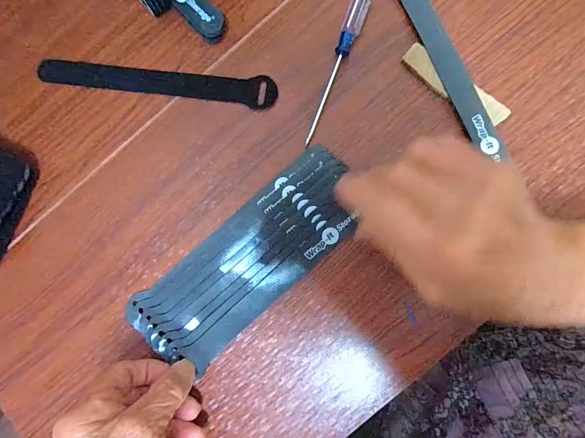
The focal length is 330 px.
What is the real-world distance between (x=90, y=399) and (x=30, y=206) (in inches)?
6.64

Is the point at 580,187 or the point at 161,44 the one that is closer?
the point at 580,187

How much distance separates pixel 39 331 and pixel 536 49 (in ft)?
1.465

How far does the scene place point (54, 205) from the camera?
27.9 centimetres

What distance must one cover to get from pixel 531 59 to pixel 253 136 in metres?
0.219

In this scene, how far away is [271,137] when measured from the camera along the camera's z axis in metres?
0.260

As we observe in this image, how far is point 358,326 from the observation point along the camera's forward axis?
0.806 ft

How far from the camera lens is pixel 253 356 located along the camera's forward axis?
25.3 centimetres

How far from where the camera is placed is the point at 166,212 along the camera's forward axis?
26.7 cm

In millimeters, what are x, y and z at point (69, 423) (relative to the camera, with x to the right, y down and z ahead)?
(-125, 116, 193)

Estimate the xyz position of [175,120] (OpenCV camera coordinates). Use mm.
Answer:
(-94, -80, 272)

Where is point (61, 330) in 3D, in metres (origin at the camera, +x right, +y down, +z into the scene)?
(-0.186, 0.090, 0.277)

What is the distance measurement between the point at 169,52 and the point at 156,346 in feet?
0.763

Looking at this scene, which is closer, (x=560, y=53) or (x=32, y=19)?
(x=560, y=53)

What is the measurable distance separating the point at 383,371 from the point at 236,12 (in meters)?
0.301

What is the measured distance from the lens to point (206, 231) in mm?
262

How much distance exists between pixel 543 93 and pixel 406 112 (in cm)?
10.1

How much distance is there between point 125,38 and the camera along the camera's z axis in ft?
0.917

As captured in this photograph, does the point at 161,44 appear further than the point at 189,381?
Yes

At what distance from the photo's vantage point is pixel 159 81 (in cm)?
27.4

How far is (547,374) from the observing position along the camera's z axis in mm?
254
